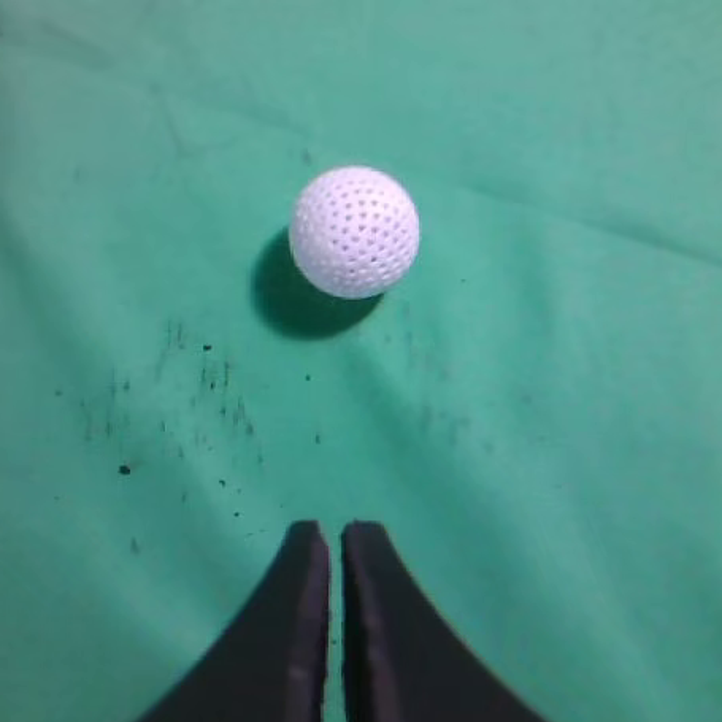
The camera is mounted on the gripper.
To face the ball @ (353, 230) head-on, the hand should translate 10 millimeters right and 9 millimeters up.
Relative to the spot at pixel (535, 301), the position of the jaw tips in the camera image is lower.
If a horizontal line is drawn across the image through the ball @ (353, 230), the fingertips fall below it.
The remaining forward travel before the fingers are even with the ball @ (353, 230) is 130 millimeters.
